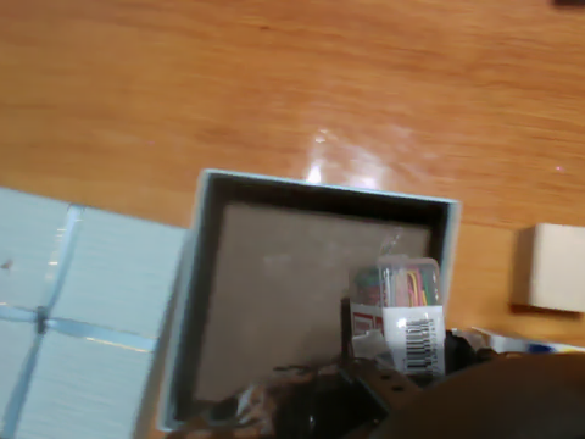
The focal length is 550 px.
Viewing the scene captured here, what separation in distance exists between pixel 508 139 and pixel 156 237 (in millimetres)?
245

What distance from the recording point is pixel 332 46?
0.391 m

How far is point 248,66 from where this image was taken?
394 millimetres

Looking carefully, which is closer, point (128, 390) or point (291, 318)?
point (128, 390)

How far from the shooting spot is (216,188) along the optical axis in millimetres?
338

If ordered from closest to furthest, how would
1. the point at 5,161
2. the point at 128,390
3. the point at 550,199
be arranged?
1. the point at 128,390
2. the point at 550,199
3. the point at 5,161

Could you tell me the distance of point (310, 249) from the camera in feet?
1.235

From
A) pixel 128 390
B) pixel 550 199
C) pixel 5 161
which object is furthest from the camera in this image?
pixel 5 161

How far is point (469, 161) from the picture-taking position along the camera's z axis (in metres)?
0.376

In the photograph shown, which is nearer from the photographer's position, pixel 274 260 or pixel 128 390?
pixel 128 390

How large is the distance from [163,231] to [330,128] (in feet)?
0.437

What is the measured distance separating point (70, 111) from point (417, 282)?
31.6 centimetres

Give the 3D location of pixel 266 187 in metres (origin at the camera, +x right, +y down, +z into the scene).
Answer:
(-0.016, -0.020, 0.338)

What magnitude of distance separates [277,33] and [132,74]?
0.352ft

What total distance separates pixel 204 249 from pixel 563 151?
0.251m

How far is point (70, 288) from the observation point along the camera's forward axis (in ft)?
1.161

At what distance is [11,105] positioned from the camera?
40.4 centimetres

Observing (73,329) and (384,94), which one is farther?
(384,94)

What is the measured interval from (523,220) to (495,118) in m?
0.072

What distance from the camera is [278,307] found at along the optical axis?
1.227 ft

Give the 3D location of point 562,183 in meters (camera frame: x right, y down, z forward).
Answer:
(0.184, -0.025, 0.370)

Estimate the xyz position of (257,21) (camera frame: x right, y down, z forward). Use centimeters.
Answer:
(-2.5, -14.1, 39.7)

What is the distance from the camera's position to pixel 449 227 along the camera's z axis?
307 millimetres
